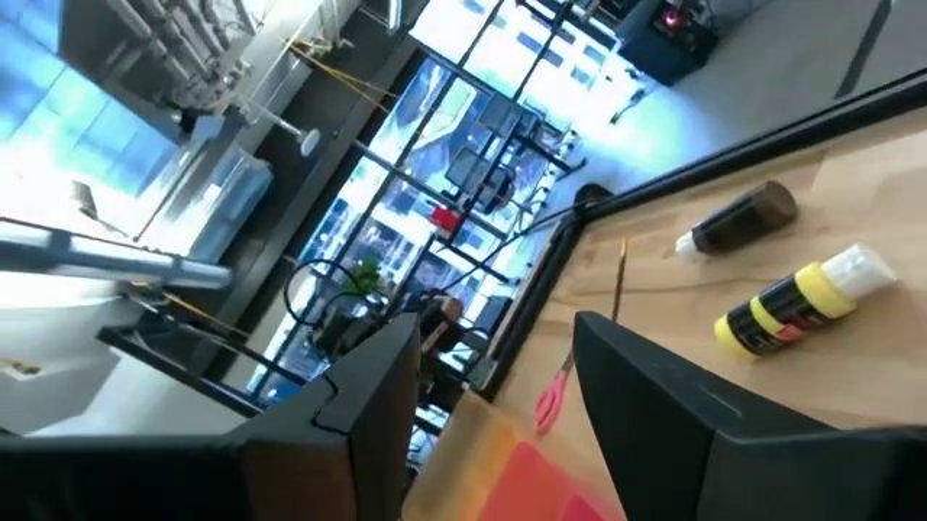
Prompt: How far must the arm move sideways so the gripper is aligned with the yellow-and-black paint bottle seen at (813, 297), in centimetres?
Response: Looks like 19 centimetres to the right.

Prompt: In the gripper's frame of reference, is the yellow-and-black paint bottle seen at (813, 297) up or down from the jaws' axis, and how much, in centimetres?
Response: Move 6 centimetres down.

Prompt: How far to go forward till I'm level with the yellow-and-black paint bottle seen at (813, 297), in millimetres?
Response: Roughly 152 millimetres ahead of the tips.

